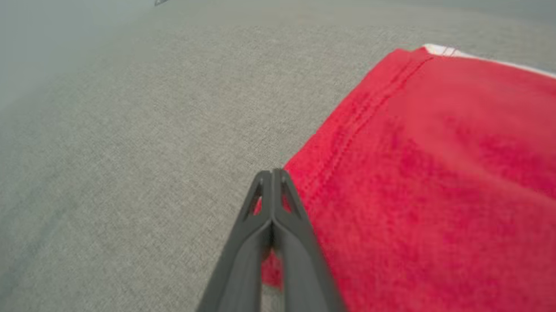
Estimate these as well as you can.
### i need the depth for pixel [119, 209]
Looks like 7.2 inches.

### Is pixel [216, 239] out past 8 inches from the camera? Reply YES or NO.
NO

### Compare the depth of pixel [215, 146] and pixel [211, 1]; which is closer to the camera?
Pixel [215, 146] is nearer.

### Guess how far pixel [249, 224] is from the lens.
Approximately 3.1 inches.

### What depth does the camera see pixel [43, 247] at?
That's 7.2 inches.

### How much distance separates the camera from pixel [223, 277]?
Somewhere near 2.5 inches.

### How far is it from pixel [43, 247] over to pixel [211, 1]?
Just about 14.4 inches.

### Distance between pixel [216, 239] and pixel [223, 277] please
About 3.6 inches.

